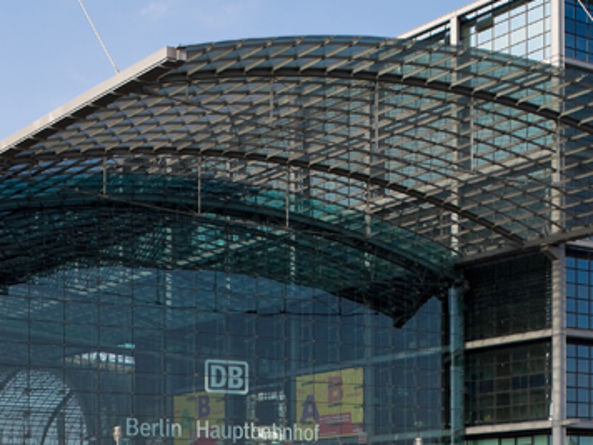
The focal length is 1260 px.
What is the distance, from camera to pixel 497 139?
5785 cm

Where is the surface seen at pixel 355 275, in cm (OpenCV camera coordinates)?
(317, 288, 6856)

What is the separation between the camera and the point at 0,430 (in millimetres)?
53028

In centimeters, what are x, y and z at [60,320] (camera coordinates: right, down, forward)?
(-1061, 443, 5621)

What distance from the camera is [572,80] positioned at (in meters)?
50.9

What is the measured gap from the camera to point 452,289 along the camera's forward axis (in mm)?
73837

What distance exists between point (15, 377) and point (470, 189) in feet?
79.6

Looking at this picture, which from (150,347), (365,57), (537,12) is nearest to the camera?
(365,57)

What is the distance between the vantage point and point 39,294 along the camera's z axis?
55747mm

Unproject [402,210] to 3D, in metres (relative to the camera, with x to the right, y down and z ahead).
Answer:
(5.62, -0.62, 68.06)

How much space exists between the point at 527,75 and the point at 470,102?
3.61m

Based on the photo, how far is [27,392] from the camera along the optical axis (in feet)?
178

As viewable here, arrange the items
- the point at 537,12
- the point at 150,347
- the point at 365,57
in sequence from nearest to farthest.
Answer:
1. the point at 365,57
2. the point at 150,347
3. the point at 537,12

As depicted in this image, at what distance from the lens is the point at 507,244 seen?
69939 millimetres

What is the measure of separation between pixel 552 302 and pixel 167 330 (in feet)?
72.9

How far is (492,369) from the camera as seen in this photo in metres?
73.5

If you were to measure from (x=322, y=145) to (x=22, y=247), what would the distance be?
14.8m

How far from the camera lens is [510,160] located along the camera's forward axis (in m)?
59.6

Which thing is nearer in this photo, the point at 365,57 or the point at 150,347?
the point at 365,57

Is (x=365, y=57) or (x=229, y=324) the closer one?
(x=365, y=57)

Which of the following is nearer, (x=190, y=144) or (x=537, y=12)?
(x=190, y=144)

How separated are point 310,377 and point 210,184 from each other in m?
11.3

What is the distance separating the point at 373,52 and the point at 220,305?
18.3 metres
